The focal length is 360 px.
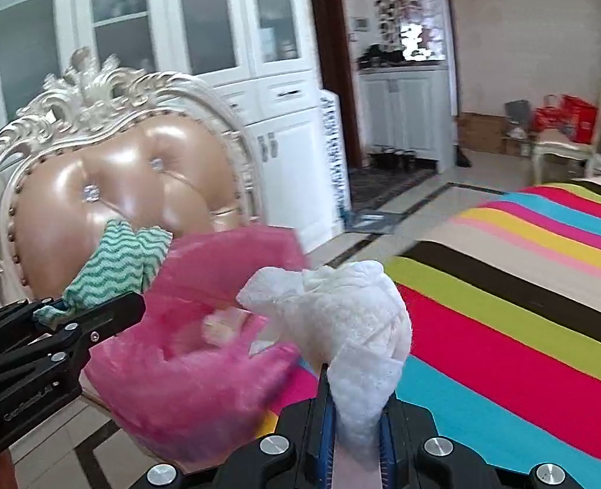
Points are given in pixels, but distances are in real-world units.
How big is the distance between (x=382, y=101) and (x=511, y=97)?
1519mm

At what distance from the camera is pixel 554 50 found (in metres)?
2.61

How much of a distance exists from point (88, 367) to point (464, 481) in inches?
11.85

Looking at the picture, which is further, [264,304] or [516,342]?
[516,342]

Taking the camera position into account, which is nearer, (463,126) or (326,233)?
(326,233)

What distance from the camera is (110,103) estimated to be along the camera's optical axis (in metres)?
0.51

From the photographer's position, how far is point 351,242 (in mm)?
2137

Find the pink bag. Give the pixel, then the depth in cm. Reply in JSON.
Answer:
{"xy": [198, 382], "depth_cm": 22.4}

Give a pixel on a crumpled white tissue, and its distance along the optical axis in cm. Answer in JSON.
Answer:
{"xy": [350, 304], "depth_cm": 12.0}

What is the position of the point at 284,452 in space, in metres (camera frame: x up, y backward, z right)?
(-0.045, -0.070, -0.005)

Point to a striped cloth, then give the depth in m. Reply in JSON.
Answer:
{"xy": [585, 340], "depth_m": 0.223}

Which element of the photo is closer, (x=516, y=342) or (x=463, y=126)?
(x=516, y=342)

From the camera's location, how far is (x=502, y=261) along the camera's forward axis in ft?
1.15

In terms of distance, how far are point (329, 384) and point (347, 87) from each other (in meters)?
3.45

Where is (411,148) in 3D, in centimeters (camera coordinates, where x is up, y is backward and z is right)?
(90.3, -317.0, 100.0)

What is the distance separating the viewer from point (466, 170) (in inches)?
120.11

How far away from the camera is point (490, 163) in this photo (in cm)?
317.7

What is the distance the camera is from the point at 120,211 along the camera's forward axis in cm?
47.6

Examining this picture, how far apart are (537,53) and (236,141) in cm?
373.1

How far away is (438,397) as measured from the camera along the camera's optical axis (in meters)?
0.22
